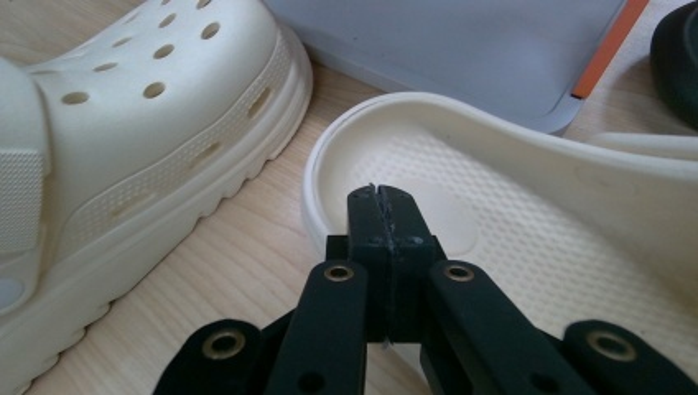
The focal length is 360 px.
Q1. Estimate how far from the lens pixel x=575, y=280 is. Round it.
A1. 13 cm

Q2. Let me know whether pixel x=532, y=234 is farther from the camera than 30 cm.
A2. nope

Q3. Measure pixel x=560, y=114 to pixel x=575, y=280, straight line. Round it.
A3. 8 cm

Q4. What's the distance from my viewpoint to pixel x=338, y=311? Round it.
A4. 6 cm

